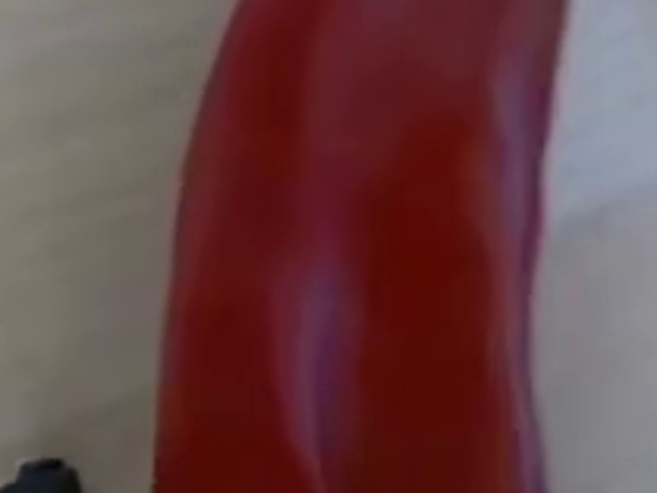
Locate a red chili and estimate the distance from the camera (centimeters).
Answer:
(369,409), 8.6 centimeters

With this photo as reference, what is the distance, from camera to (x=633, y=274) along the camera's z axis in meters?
0.113

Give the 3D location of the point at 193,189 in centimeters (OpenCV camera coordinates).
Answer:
(-1.2, -0.5, 8.8)

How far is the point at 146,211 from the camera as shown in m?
0.102

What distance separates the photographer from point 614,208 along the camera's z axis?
4.41 inches

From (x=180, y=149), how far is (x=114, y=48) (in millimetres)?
11

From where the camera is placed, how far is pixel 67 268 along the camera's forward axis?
10.1 centimetres

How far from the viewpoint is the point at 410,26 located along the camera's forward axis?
8.6 centimetres

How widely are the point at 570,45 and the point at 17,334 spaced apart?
6.4cm

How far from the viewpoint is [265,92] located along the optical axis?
8.5 cm

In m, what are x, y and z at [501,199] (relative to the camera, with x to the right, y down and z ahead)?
(0.015, -0.004, 0.088)

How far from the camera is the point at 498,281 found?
0.088m

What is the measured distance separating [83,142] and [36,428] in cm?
3.0

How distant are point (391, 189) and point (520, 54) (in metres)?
0.017

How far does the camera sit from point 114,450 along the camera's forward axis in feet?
0.343
